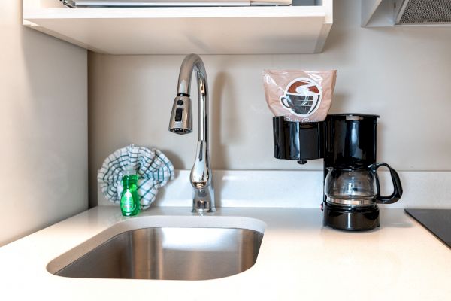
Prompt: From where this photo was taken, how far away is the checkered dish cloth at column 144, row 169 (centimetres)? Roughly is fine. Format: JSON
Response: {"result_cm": 161}

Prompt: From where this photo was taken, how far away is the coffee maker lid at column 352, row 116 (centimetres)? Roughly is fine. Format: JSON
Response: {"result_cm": 144}

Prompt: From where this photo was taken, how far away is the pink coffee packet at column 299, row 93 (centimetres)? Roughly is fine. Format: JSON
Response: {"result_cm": 143}

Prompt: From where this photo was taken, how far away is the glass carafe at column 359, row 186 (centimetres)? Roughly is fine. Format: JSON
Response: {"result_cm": 146}

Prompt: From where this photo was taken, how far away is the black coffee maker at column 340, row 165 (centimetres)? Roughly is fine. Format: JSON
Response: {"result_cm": 145}

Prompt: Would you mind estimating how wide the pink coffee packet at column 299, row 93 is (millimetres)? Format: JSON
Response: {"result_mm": 147}

